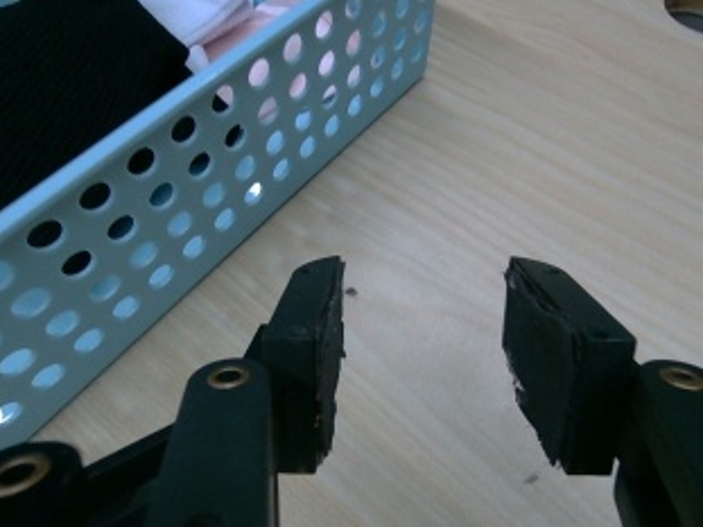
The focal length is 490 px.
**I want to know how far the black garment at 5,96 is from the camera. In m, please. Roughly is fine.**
0.20m.

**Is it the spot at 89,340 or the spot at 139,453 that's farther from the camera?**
The spot at 89,340.

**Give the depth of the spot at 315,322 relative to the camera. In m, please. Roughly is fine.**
0.08m.

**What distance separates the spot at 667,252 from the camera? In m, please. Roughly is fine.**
0.19m.

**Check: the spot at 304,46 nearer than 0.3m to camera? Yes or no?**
Yes.

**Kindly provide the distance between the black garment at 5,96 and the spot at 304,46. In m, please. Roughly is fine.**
0.13m.

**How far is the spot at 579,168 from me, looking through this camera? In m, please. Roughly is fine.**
0.22m.

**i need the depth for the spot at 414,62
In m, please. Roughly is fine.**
0.23m.

